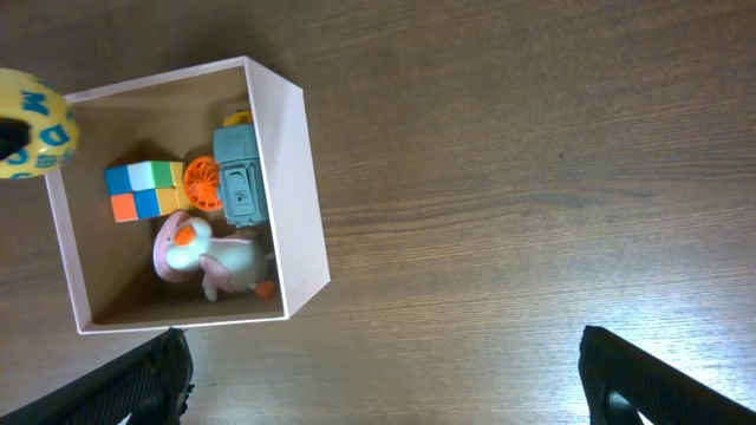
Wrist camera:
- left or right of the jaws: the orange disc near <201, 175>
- Left
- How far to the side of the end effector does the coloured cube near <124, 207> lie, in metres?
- Left by 0.230 metres
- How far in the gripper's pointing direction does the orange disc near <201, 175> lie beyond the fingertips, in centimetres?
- 26.5 centimetres
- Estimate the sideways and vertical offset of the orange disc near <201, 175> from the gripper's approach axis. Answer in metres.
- Left by 0.163 metres; down by 0.046 metres
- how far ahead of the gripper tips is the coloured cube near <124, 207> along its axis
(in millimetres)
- 244 millimetres
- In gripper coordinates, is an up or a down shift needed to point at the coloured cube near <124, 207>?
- Down
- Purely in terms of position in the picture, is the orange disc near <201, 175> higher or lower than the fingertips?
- Higher
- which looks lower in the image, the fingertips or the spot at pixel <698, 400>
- The spot at pixel <698, 400>
